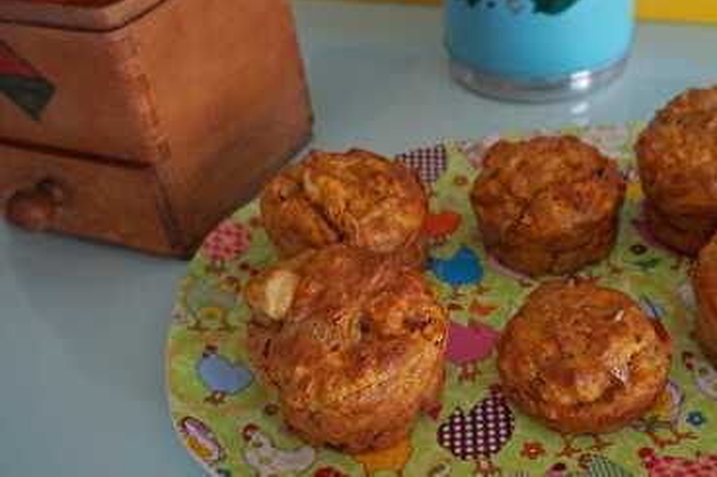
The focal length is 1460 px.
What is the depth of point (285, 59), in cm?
62.2
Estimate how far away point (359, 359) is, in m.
0.476
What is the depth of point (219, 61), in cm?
57.8
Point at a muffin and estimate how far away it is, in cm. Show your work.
Location: (347, 345)
Edge pixels: (285, 261), (408, 433)
Apparent size = √((408 - 285)² + (433 - 261)²) = 211 px
Physical size ≈ 7.0 cm
Depth = focal length · physical size / apparent size = 1460 · 7.0 / 211 = 48.4 cm
